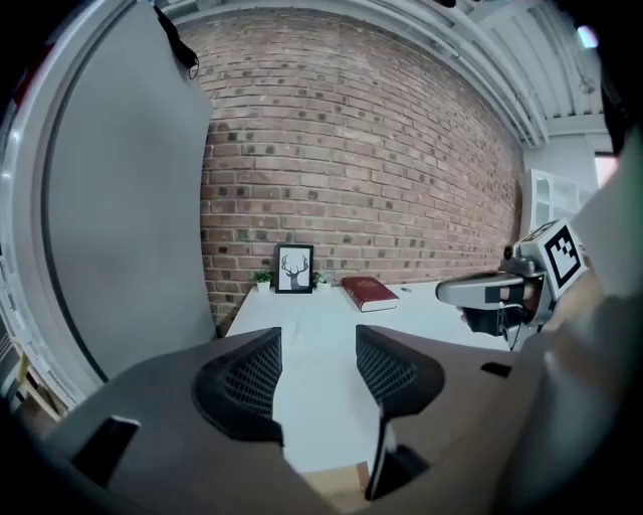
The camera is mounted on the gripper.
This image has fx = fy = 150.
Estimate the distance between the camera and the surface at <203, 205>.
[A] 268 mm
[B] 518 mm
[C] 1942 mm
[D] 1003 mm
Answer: [B] 518 mm
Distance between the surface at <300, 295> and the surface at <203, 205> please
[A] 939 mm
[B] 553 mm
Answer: [B] 553 mm
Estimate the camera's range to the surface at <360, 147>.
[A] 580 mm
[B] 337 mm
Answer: [A] 580 mm
